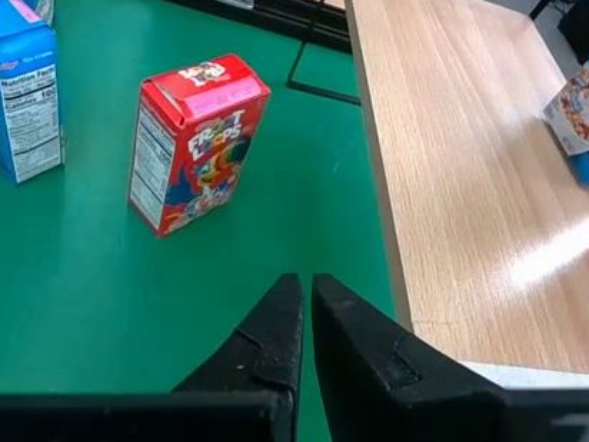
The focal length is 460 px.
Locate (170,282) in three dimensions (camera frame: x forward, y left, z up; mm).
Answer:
(330, 89, -44)

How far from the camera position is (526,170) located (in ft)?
0.984

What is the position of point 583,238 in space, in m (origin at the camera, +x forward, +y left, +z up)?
(0.279, -0.169, -0.010)

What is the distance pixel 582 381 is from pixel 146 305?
25.2cm

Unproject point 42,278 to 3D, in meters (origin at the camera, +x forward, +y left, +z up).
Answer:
(0.299, 0.167, -0.038)

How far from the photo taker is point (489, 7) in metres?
0.433

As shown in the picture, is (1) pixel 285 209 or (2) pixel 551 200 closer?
(2) pixel 551 200

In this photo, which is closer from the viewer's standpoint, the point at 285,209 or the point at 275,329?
the point at 275,329

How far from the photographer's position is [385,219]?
0.790 ft

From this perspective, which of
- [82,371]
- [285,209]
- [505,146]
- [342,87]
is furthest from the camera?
[342,87]

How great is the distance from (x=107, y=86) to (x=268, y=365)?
0.414m

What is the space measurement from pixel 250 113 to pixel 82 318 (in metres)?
0.172

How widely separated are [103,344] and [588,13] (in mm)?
3515

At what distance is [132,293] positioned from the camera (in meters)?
0.315

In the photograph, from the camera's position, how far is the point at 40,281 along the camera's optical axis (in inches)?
11.72

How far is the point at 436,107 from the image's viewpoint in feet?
1.007

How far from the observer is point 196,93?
0.266m

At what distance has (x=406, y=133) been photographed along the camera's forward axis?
279 mm

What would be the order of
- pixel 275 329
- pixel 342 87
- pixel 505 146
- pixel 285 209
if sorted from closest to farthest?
pixel 275 329
pixel 505 146
pixel 285 209
pixel 342 87

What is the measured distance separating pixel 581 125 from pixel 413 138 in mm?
122

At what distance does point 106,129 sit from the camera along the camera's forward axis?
0.388m

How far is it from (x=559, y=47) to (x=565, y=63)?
171 millimetres

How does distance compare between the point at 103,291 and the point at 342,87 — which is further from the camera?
the point at 342,87
